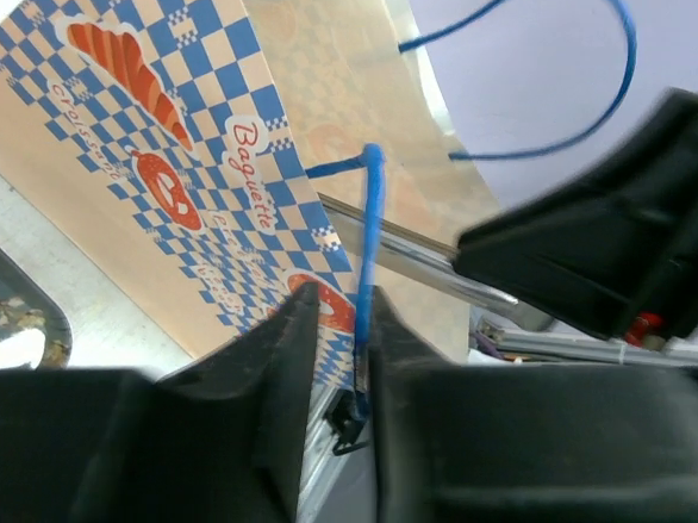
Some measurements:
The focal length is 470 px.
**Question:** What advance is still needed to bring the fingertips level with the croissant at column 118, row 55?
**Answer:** about 75 mm

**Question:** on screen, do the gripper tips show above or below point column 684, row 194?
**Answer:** below

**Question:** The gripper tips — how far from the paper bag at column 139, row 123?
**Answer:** about 112 mm

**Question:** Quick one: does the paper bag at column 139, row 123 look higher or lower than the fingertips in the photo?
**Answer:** higher

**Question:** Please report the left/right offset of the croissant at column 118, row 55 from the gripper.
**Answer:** left 81 mm

